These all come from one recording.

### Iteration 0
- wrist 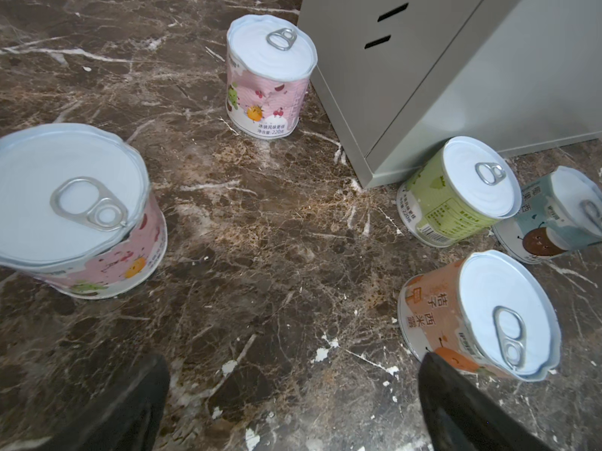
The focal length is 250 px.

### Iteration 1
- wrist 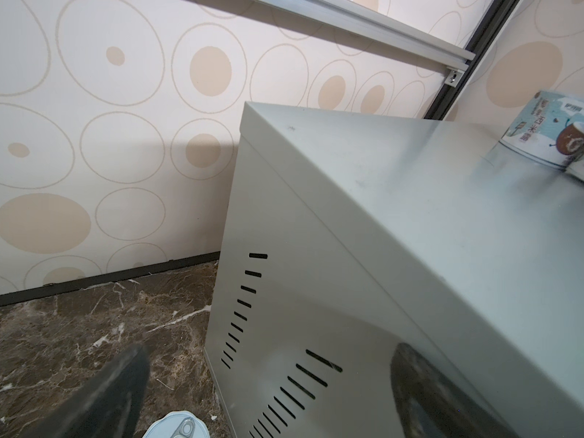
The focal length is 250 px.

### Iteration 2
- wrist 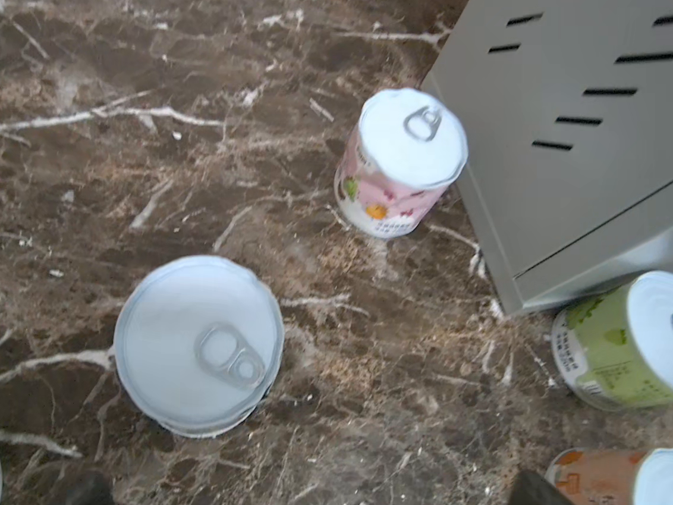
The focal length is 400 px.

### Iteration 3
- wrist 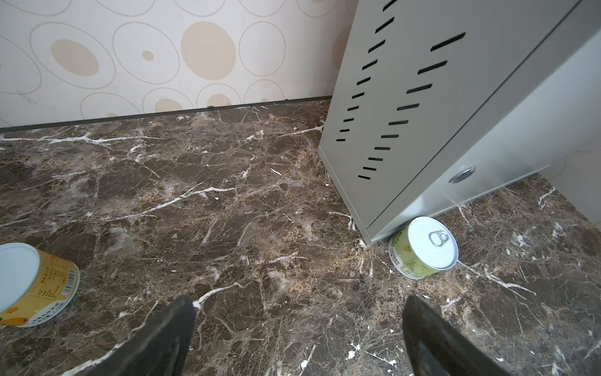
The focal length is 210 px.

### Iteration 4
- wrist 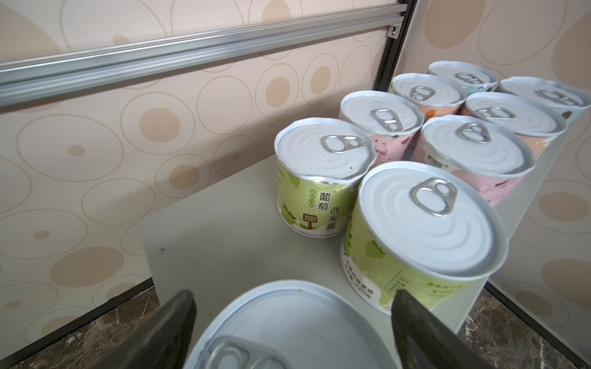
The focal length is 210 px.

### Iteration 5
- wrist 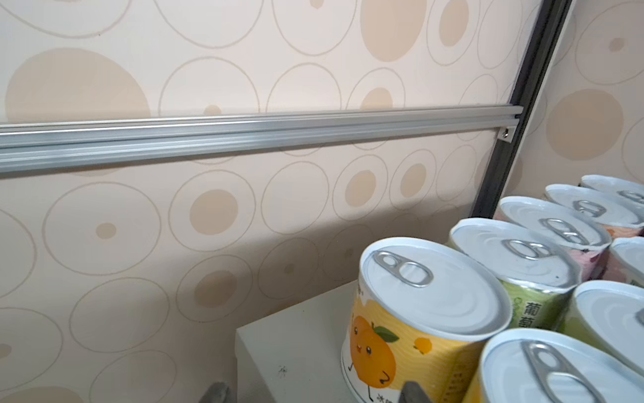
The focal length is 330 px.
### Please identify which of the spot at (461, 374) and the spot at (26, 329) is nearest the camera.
The spot at (461, 374) is closer.

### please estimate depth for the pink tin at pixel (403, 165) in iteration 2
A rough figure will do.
That's 25 centimeters.

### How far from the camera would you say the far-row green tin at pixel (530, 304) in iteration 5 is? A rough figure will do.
18 centimeters from the camera.

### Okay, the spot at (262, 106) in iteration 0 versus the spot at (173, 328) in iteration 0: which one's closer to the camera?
The spot at (173, 328) in iteration 0, by the look of it.

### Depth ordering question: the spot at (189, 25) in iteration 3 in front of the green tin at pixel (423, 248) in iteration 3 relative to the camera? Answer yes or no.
no

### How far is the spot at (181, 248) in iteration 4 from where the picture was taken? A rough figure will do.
The camera is 16 centimeters from the spot at (181, 248) in iteration 4.

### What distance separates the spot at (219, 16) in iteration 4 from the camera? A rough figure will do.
30 centimeters from the camera.

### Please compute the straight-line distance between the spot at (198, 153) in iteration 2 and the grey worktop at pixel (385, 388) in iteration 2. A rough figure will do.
Somewhere around 20 centimeters.

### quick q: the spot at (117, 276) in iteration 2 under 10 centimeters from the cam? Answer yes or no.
no

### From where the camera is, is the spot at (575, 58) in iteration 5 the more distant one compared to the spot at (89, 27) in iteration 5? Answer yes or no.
yes

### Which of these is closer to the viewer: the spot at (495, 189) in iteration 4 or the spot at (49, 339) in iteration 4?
The nearer one is the spot at (495, 189) in iteration 4.

